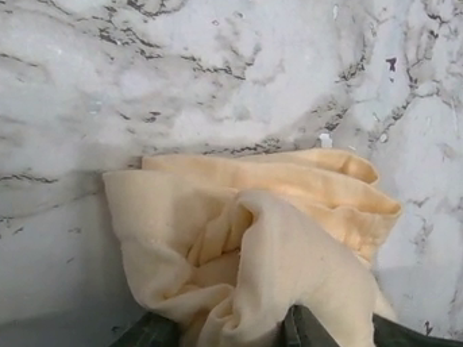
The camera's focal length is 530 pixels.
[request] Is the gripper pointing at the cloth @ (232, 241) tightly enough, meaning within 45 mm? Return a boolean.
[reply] true
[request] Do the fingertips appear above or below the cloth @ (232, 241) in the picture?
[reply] below
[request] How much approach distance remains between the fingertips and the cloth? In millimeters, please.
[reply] 12 mm
